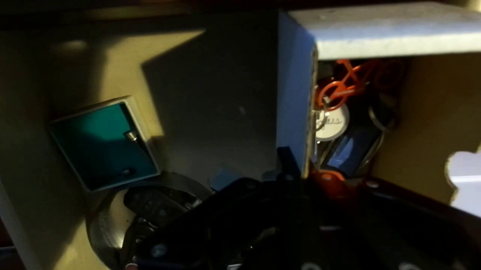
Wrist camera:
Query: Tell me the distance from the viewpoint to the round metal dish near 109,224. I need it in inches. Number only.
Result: 10.7
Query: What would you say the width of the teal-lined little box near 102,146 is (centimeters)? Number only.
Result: 7.0
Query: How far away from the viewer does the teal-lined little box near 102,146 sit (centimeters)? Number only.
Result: 24.0
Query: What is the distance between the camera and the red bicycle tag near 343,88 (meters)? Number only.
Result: 0.198
